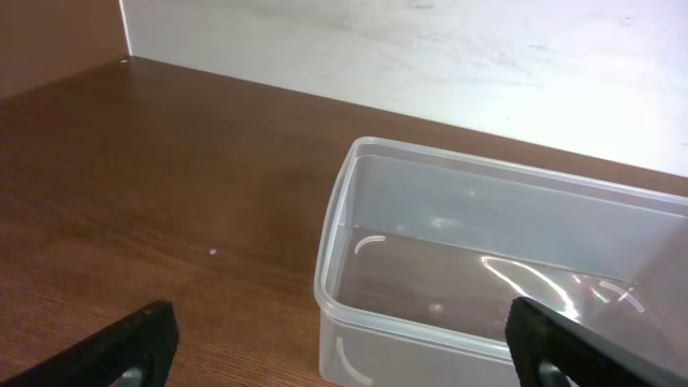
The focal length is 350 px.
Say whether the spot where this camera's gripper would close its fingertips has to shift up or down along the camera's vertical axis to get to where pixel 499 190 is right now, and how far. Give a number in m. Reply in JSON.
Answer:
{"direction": "up", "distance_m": 0.037}

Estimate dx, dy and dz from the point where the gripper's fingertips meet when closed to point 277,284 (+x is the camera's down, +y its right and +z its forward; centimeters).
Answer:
(4.3, -5.7, 20.3)

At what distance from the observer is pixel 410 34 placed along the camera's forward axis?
0.541 metres

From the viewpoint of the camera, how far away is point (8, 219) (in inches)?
12.57

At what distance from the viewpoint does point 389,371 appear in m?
0.223

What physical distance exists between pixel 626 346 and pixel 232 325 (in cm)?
32.2

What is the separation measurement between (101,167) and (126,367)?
0.406 meters

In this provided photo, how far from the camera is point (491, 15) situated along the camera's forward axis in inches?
19.60

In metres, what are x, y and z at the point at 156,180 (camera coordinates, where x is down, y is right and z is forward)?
(-0.016, -0.213, 0.391)

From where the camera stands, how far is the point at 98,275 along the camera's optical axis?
284 millimetres

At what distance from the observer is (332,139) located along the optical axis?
514 millimetres

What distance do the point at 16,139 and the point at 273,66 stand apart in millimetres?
378

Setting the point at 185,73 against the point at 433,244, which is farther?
the point at 185,73

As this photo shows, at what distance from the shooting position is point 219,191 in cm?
38.8

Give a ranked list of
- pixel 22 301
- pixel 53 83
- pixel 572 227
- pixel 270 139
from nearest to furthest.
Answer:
1. pixel 22 301
2. pixel 572 227
3. pixel 270 139
4. pixel 53 83

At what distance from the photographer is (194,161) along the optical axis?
1.403 ft

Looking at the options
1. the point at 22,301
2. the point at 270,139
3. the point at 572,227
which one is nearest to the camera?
the point at 22,301

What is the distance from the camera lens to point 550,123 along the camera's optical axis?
559 mm

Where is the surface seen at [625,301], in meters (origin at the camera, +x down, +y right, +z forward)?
(0.102, 0.265, 0.328)

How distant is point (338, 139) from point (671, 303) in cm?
41.3

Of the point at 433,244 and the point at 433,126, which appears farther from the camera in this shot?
the point at 433,126

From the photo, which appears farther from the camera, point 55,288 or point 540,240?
point 540,240

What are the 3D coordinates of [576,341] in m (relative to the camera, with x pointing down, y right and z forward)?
(0.029, 0.046, 0.068)

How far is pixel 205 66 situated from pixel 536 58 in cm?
57.2

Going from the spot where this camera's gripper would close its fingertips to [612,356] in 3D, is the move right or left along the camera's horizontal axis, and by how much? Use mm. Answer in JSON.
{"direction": "right", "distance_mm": 49}

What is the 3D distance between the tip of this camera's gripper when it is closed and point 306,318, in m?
0.195

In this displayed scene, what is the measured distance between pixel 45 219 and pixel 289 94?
1.335 feet
